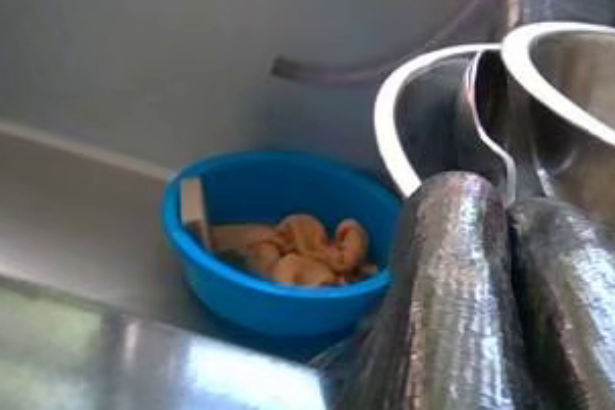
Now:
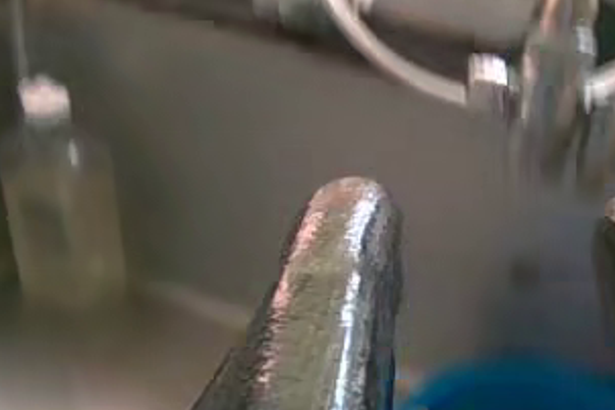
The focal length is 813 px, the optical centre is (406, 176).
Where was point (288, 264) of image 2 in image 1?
on the gripper
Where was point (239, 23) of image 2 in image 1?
out of view
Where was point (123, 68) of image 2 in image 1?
out of view
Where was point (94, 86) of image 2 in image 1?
out of view
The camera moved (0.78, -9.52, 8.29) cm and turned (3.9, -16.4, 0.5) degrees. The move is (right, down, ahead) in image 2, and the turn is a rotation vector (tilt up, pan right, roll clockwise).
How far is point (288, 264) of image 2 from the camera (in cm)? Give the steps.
Match in image 1: it moves with the camera, so can't triangulate
Depth by eye ≈ 7.8 cm
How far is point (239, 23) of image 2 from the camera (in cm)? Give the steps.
Match in image 1: out of view, so can't triangulate
Depth by eye ≈ 50.7 cm
